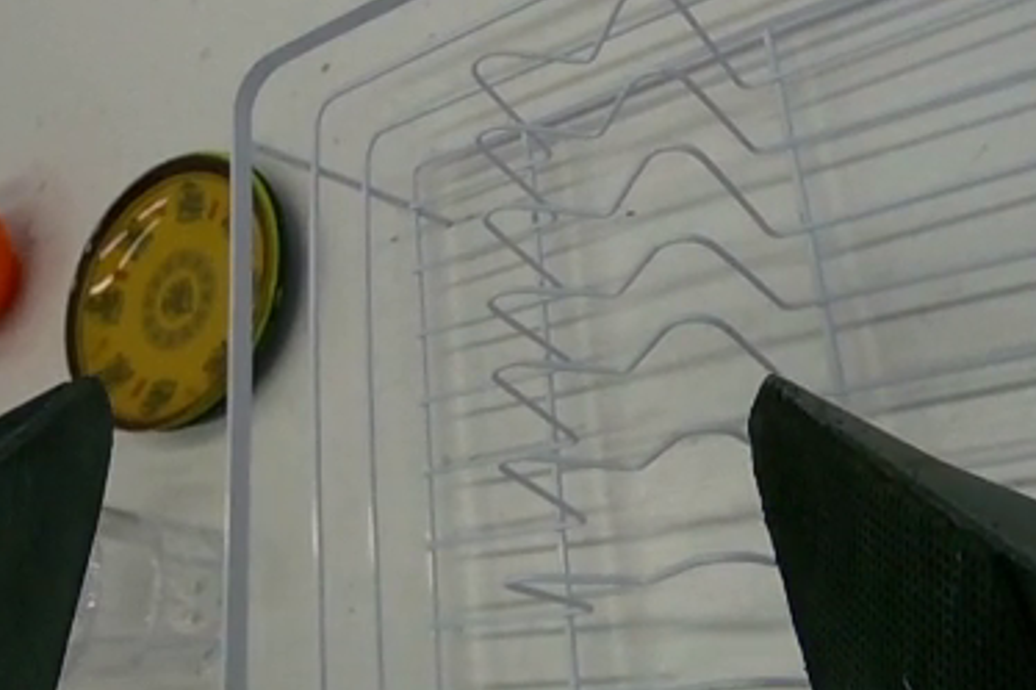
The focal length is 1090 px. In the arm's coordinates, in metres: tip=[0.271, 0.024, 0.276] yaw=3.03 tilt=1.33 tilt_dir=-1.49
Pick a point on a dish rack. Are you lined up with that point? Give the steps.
Dish rack: at (918, 123)
Where the gripper would land if lowered straight down: (936, 541)
Offset right in the picture ≈ 0.017 m
Offset up in the picture ≈ 0.143 m
Picture right, in the arm's axes = (cos(yaw), sin(yaw)) = (cos(3.03), sin(3.03)) = (-0.994, 0.111)
Picture up, in the arm's axes = (-sin(yaw), cos(yaw)) = (-0.111, -0.994)
Move = offset right × picture right + offset up × picture up = 0.017 × (-0.994, 0.111) + 0.143 × (-0.111, -0.994) = (-0.033, -0.140) m
Goal = tip + move = (0.271, 0.024) + (-0.033, -0.140) = (0.238, -0.116) m
Distance to move = √((-0.033)² + (-0.140)²) = 0.144 m
Lined up (within 0.02 m)? 0.144 ≥ 0.02, so no
